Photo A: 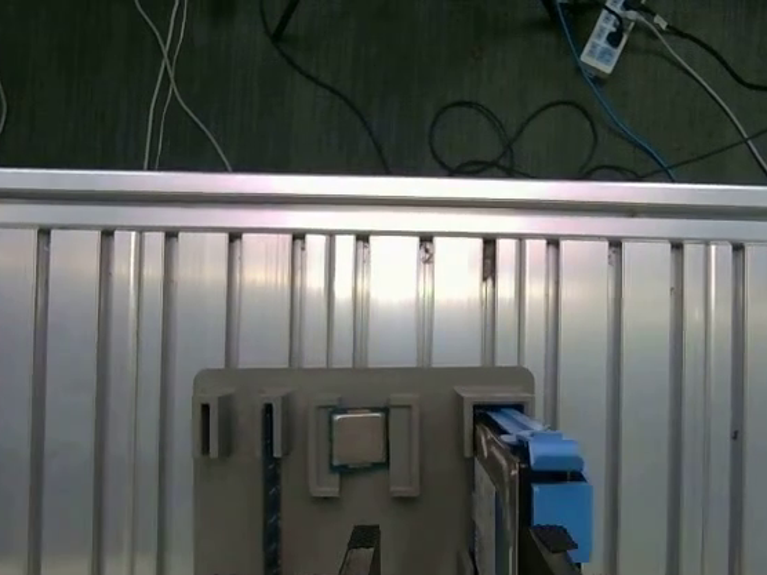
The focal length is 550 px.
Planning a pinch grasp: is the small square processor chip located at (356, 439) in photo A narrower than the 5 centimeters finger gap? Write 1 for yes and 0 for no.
1

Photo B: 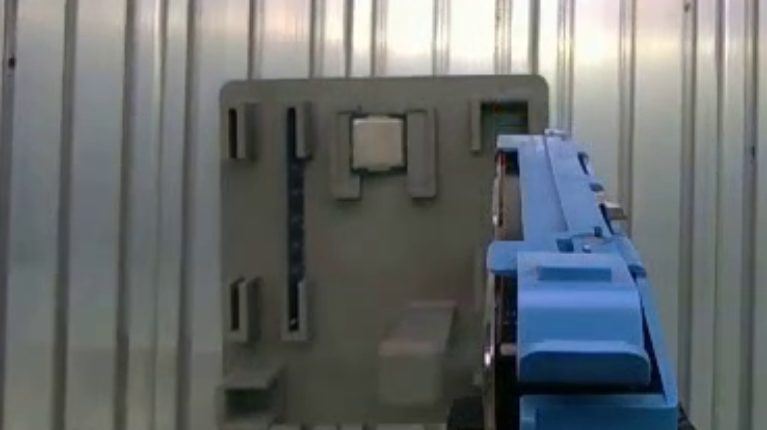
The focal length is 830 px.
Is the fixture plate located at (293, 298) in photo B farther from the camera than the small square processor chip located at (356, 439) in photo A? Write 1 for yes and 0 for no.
1

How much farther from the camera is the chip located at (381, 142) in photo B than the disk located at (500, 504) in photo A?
29.7 centimeters.

